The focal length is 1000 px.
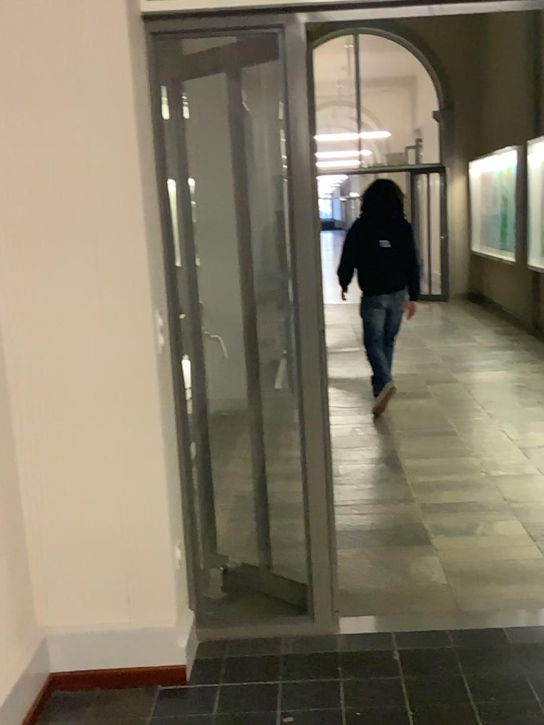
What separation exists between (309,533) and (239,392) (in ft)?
1.87

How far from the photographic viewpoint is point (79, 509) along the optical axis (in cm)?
324

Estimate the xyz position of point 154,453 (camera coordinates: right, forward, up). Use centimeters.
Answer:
(-38, 325, -30)

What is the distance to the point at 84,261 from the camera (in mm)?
3120

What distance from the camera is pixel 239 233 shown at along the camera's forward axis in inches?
134

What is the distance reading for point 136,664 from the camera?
10.9ft

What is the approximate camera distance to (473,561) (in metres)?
4.20

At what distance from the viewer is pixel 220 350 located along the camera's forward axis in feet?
11.4

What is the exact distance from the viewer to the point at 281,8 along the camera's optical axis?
323 cm

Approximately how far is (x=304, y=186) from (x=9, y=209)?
0.95 metres

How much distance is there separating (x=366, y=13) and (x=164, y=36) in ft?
2.13

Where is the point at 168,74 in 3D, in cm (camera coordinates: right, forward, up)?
(-34, 333, 94)

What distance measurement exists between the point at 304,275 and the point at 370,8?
86cm

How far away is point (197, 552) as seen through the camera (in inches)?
142

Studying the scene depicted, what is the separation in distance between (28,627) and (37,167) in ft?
4.78

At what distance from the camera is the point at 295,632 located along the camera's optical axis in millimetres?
3584

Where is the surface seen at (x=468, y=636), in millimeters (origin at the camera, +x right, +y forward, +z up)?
(701, 3473, -975)
